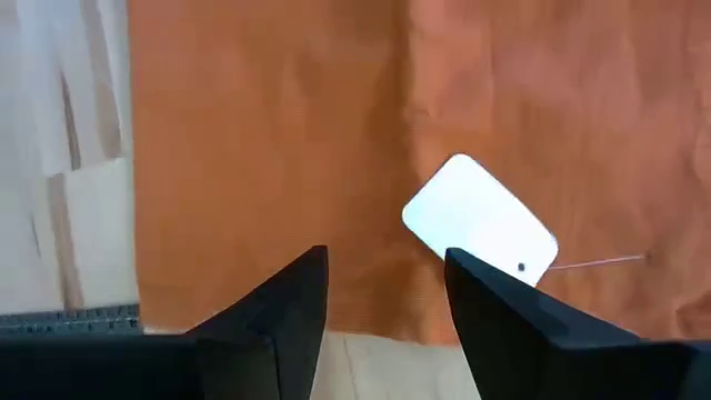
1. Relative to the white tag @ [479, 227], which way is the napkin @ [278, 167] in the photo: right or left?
left
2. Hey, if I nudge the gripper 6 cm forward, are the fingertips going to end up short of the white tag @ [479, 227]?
nope
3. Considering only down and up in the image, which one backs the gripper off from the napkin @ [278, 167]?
down
